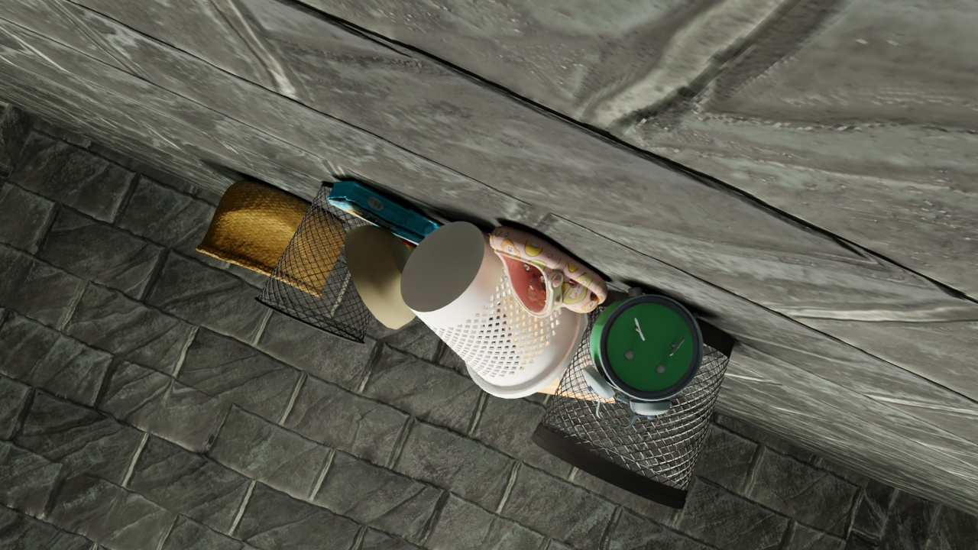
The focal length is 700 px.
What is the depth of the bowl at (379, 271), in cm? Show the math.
Opposite edges: (380, 227), (387, 327)
Physical size ≈ 13.8 cm
Size in the image = sqrt((387 - 380)^2 + (327 - 227)^2) = 100 px
Depth = focal length * physical size / size in the image = 700 * 13.8 / 100 = 96.6 cm
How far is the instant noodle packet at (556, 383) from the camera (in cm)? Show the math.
Opposite edges: (618, 292), (544, 395)
Physical size ≈ 20.0 cm
Size in the image = sqrt((618 - 544)^2 + (395 - 292)^2) = 127 px
Depth = focal length * physical size / size in the image = 700 * 20.0 / 127 = 110.2 cm
